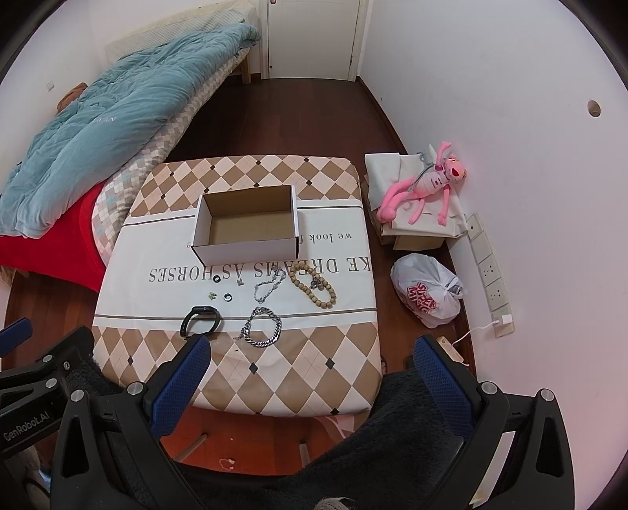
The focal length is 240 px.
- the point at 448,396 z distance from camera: 7 centimeters.
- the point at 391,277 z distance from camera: 89 centimeters.
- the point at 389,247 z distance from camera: 101 centimeters.
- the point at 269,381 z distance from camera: 35 centimeters.
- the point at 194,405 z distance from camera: 32 centimeters.
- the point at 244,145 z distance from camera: 128 centimeters.
